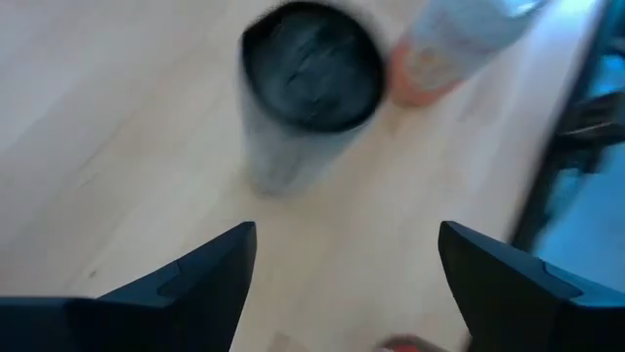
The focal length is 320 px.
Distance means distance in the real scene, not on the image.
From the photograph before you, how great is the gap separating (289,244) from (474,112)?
222 millimetres

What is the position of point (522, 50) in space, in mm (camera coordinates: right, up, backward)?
(227, 141, -343)

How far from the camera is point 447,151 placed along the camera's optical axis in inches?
11.68

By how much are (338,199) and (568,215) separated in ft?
0.77

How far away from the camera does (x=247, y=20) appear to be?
0.922ft

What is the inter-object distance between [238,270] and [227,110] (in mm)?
196

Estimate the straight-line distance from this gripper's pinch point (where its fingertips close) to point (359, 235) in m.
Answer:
0.16

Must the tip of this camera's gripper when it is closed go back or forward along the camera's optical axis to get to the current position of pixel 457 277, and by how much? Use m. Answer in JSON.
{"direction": "back", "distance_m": 0.017}

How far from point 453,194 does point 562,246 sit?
0.12 m

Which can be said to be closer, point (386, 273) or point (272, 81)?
point (272, 81)

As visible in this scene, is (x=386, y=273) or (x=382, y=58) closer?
(x=382, y=58)

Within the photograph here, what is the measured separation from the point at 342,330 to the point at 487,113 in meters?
0.25

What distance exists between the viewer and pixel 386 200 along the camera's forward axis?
27.4cm

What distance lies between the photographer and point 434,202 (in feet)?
0.93

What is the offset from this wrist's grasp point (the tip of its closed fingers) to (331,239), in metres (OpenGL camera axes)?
(0.003, -0.029, -0.148)

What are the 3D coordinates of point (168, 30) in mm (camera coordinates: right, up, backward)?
(-124, 125, -264)

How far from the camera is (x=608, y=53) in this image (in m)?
0.37

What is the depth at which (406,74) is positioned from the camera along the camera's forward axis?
0.853 feet

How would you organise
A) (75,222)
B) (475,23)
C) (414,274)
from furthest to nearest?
1. (414,274)
2. (75,222)
3. (475,23)

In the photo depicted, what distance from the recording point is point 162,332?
0.186 feet

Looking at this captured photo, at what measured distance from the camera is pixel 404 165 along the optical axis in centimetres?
28.4

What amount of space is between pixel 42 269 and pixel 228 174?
0.455 feet

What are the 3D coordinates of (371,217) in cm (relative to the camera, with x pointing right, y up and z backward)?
(4.8, -3.2, -26.8)

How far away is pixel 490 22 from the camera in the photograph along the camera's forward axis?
0.617 ft

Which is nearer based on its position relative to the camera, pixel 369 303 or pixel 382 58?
pixel 382 58

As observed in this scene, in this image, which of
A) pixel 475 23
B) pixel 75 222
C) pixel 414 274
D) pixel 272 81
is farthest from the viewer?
pixel 414 274

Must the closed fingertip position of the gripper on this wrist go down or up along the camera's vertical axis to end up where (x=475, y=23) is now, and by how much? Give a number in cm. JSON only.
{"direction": "up", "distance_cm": 11.4}
